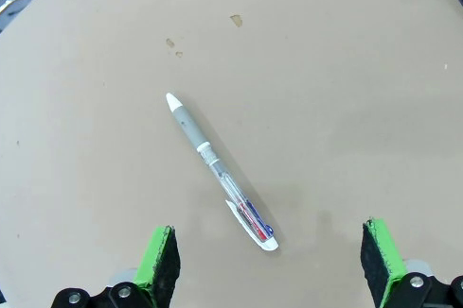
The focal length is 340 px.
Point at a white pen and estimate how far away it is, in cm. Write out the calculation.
Pixel: (221, 176)
Edge pixels: (167, 100), (273, 250)
Span in the image = sqrt((273 - 167)**2 + (250 - 100)**2) = 184 px
Physical span ~ 13.6 cm
Distance from the camera = focal length * physical span / span in the image = 340 * 13.6 / 184 = 25.1 cm
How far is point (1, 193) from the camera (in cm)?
28.1
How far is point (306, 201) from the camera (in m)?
0.240
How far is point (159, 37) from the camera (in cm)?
27.0
